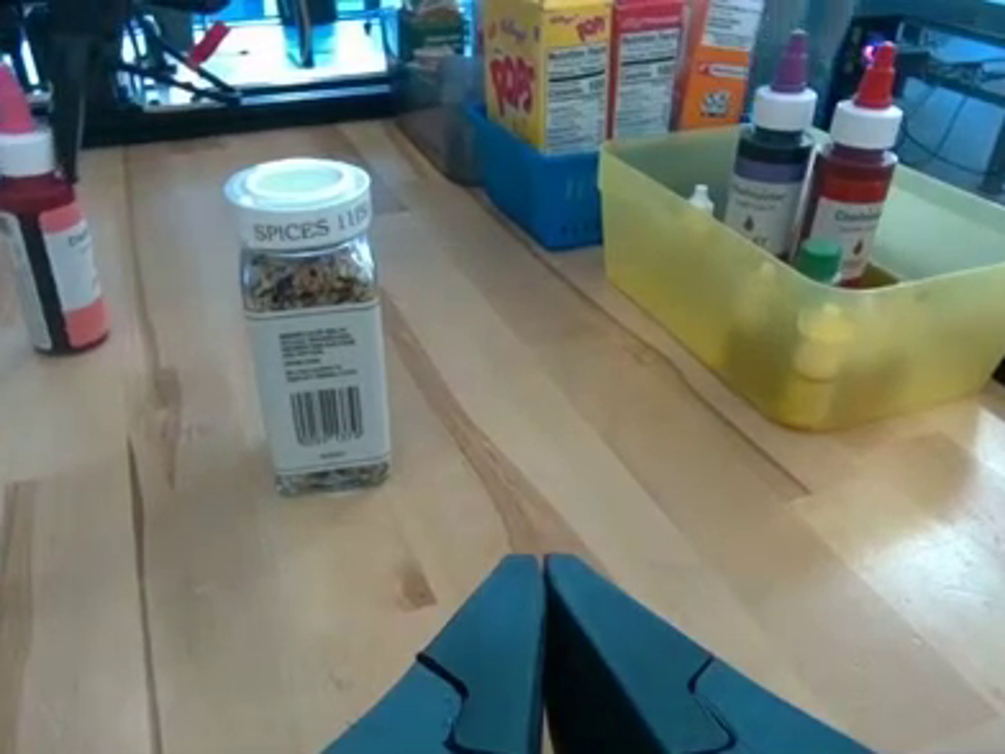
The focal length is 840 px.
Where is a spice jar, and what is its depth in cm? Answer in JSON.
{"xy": [303, 206], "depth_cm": 24.2}
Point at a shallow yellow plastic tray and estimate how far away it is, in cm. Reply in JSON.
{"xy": [844, 357], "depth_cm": 30.9}
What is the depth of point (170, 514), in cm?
29.5
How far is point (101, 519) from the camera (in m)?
0.292
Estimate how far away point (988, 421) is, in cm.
34.1
